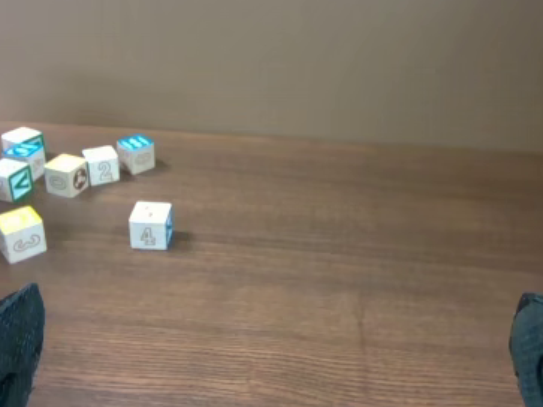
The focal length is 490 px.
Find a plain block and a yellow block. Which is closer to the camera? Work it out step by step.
Plain block: at (100, 156), depth ≈ 49.7 cm
Yellow block: at (21, 219), depth ≈ 38.7 cm
Depths: 38.7 < 49.7
Answer: yellow block
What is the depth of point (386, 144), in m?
0.644
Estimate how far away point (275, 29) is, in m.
0.586
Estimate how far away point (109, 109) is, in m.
0.633
